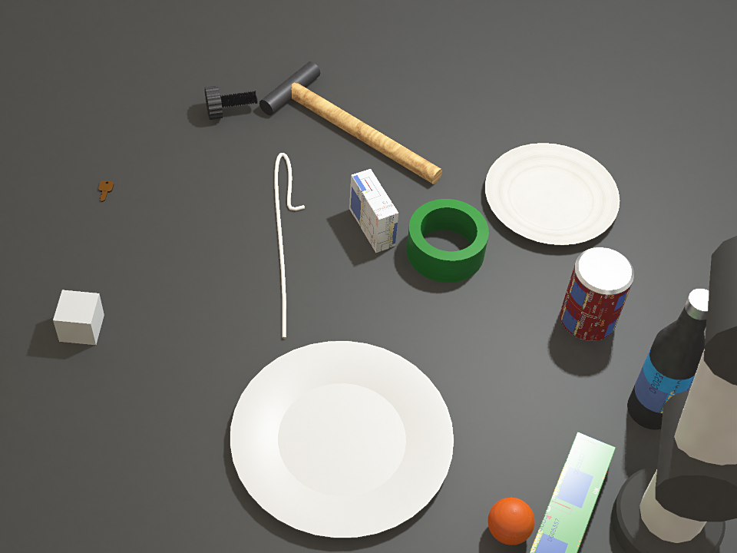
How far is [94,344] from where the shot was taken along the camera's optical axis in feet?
4.78

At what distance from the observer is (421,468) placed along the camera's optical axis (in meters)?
1.36

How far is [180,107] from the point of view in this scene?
1719mm

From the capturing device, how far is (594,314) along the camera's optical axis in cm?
144.8

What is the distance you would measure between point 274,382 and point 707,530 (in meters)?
0.54

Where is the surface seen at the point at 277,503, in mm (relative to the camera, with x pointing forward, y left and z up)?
(1325, 104, -260)

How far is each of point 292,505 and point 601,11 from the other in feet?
3.34

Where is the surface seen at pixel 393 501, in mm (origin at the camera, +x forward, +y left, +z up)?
(1335, -29, -260)

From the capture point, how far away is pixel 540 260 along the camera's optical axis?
1576mm

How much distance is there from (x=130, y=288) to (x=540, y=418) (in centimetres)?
55.4

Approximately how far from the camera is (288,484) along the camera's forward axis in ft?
4.42

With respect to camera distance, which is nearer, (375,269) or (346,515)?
(346,515)

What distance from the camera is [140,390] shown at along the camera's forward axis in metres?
1.42

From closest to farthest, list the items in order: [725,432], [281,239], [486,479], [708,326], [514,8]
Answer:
[708,326]
[725,432]
[486,479]
[281,239]
[514,8]

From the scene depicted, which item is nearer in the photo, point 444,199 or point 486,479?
point 486,479

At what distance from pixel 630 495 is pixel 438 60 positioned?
785mm

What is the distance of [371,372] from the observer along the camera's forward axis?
1.44 meters
